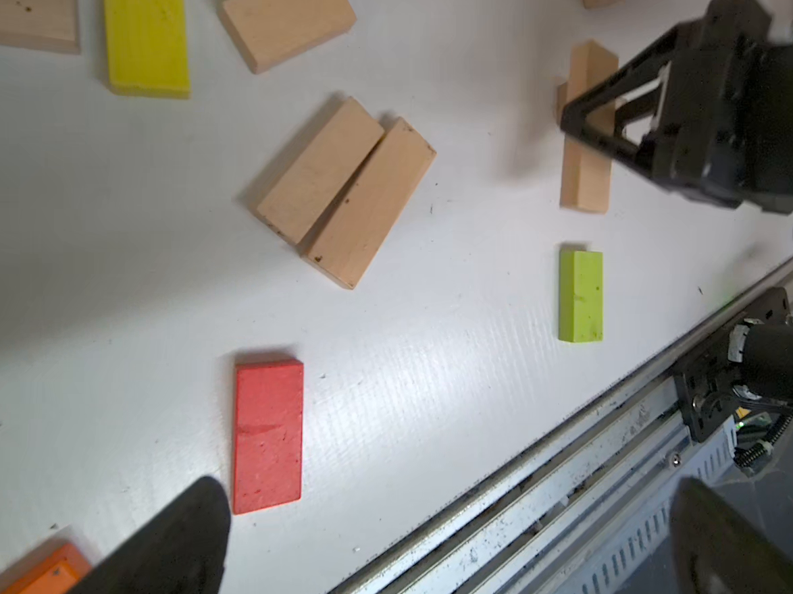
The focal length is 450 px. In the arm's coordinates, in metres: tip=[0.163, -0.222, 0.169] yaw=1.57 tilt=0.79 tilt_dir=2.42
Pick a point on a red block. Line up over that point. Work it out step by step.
Red block: at (270, 383)
Spot straight below the gripper: (286, 386)
Error right in the picture: about -0.007 m
Error up in the picture: about 0.002 m
Picture right, in the arm's axes = (cos(yaw), sin(yaw)) = (cos(1.57), sin(1.57)) = (0.001, 1.000)
Picture up, in the arm's axes = (-sin(yaw), cos(yaw)) = (-1.000, 0.001)
Move = error right * picture right + error up * picture up = -0.007 * (0.001, 1.000) + 0.002 * (-1.000, 0.001) = (-0.002, -0.007) m
New position = tip + move = (0.163, -0.222) + (-0.002, -0.007) = (0.161, -0.229) m
Distance to move = sqrt((-0.002)^2 + (-0.007)^2) = 0.007 m
Lined up to begin with (within 0.02 m)? 0.007 < 0.02, so yes
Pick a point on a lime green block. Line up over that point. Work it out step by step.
Lime green block: at (581, 265)
Spot straight below the gripper: (286, 386)
Error right in the picture: about 0.193 m
Error up in the picture: about 0.057 m
Picture right, in the arm's axes = (cos(yaw), sin(yaw)) = (cos(1.57), sin(1.57)) = (0.001, 1.000)
Picture up, in the arm's axes = (-sin(yaw), cos(yaw)) = (-1.000, 0.001)
Move = error right * picture right + error up * picture up = 0.193 * (0.001, 1.000) + 0.057 * (-1.000, 0.001) = (-0.057, 0.193) m
New position = tip + move = (0.163, -0.222) + (-0.057, 0.193) = (0.106, -0.029) m
Distance to move = sqrt((-0.057)^2 + 0.193^2) = 0.201 m
Lined up to begin with (within 0.02 m)? 0.201 >= 0.02, so no
